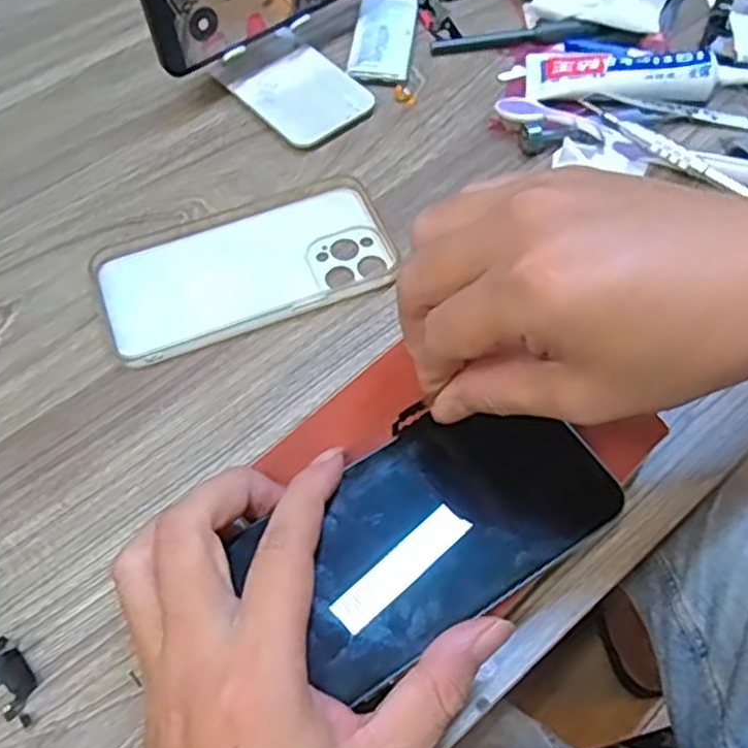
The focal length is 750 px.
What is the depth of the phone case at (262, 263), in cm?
41.7
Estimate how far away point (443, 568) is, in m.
0.290
